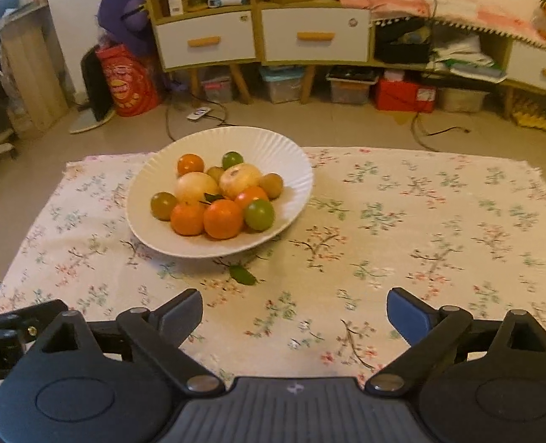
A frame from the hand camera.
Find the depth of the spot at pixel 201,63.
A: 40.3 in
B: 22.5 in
A

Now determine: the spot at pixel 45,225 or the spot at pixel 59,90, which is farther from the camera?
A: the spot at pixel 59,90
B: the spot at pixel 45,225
A

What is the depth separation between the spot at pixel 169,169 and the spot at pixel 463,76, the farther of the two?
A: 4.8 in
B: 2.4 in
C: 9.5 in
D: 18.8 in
D

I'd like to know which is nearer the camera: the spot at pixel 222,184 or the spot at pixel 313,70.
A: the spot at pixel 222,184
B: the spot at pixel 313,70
A

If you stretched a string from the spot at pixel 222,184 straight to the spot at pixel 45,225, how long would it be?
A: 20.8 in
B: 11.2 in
B

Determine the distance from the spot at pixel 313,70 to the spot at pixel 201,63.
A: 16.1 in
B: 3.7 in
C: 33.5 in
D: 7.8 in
A

